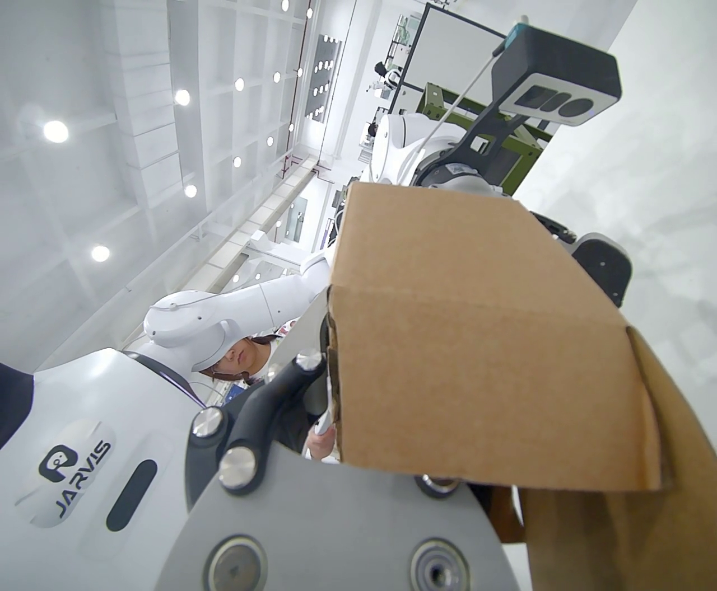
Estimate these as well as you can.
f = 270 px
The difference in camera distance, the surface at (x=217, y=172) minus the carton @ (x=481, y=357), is 4.99 m.
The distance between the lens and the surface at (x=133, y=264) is 4.08 m.
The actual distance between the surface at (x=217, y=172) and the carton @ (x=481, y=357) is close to 6.03 m.
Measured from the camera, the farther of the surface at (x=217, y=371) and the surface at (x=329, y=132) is the surface at (x=329, y=132).
